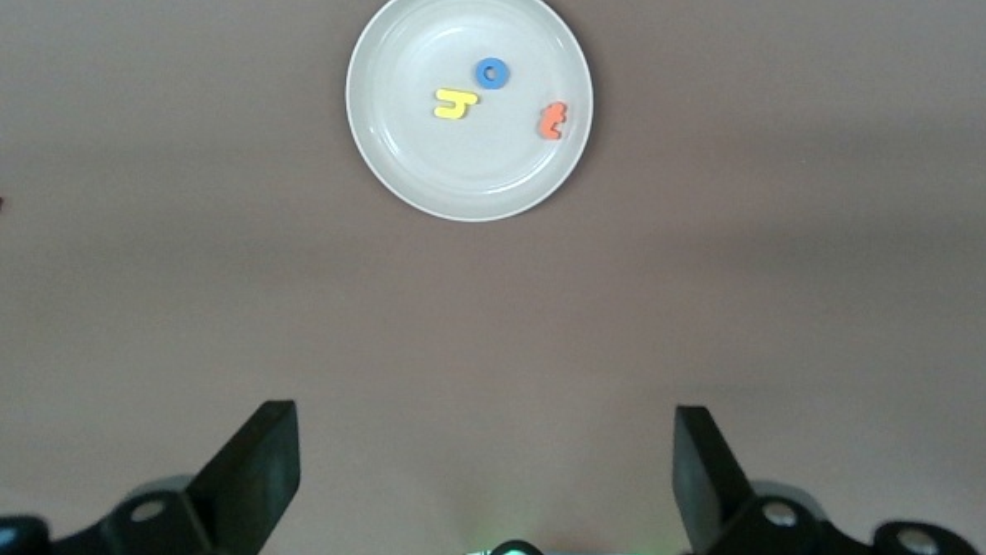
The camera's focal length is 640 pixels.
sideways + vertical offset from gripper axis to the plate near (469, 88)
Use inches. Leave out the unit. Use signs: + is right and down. (-1.5, -3.8)
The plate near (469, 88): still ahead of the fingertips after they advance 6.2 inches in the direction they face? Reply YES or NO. YES
